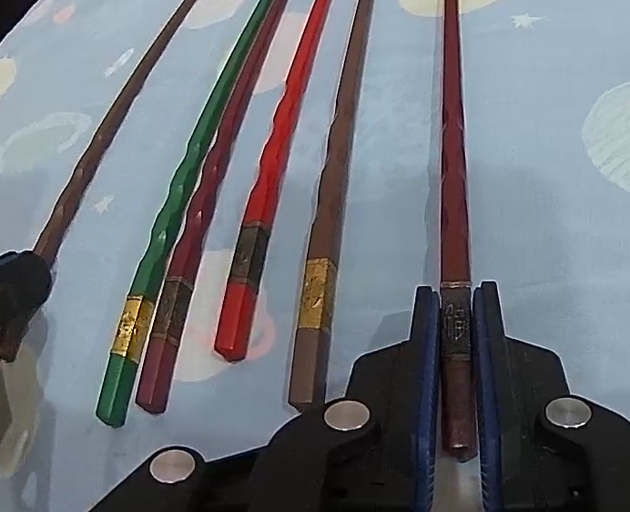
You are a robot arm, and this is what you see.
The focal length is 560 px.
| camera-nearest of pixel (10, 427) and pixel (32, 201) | pixel (10, 427) |
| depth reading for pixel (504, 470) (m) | 0.067 |
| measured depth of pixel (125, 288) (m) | 0.180 |
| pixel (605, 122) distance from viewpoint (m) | 0.141 |
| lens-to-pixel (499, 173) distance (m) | 0.147 |
